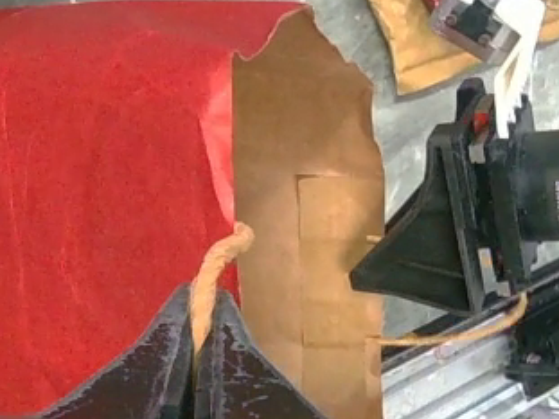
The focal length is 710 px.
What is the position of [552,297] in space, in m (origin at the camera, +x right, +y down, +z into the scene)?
(0.235, 0.076, 0.622)

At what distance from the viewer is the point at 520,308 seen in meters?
0.61

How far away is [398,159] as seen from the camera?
22.45 inches

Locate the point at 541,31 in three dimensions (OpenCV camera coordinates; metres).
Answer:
(0.224, -0.152, 0.617)

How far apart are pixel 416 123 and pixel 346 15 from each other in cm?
10.3

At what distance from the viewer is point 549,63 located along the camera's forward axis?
64.3cm

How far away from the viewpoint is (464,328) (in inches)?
23.49

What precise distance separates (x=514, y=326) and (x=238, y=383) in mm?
567

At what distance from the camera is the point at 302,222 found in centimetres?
36.8

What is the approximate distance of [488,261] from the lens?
358 mm

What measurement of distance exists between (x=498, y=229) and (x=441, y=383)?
27.5cm

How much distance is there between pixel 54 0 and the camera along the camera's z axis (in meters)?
0.46

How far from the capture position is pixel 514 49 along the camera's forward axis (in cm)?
33.2

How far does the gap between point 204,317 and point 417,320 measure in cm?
47.5

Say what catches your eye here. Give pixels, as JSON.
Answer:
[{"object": "tan handle", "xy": [221, 252]}]
